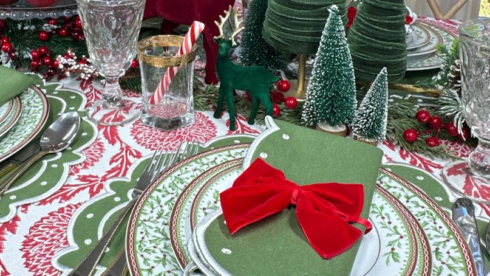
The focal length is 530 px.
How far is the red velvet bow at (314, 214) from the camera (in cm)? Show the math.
Edge pixels: (221, 193), (369, 231)
Actual size ~ 13.7 cm
Size in pixels = sqrt((369 - 221)**2 + (231 - 193)**2) = 153 px
Depth = focal length * actual size / size in pixels = 530 * 13.7 / 153 = 47.5 cm
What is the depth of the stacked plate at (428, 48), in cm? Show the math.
Edge pixels: (418, 19), (418, 71)
Actual size ~ 9.4 cm
Size in pixels = 71 - 19 = 52 px
Depth = focal length * actual size / size in pixels = 530 * 9.4 / 52 = 95.8 cm
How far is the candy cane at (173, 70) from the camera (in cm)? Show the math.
Edge pixels: (200, 22), (151, 104)
Actual size ~ 13.2 cm
Size in pixels = sqrt((200 - 151)**2 + (104 - 22)**2) = 96 px
Depth = focal length * actual size / size in pixels = 530 * 13.2 / 96 = 72.9 cm
